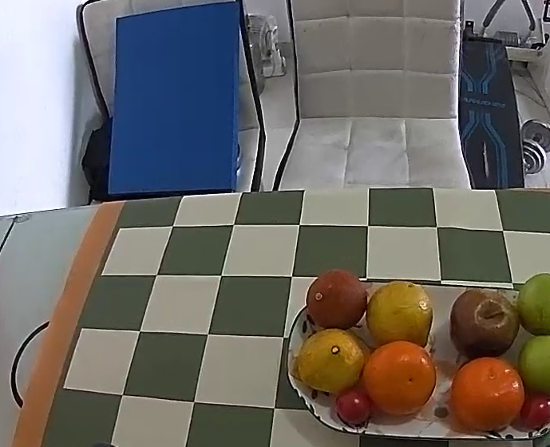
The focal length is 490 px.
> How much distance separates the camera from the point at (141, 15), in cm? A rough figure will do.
104 cm
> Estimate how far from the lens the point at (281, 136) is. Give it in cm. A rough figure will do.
128 cm
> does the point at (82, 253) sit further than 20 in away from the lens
yes
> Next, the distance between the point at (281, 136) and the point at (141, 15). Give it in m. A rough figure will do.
0.48 m
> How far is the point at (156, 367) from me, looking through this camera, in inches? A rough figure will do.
19 in
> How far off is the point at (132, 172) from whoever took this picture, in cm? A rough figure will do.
106 cm
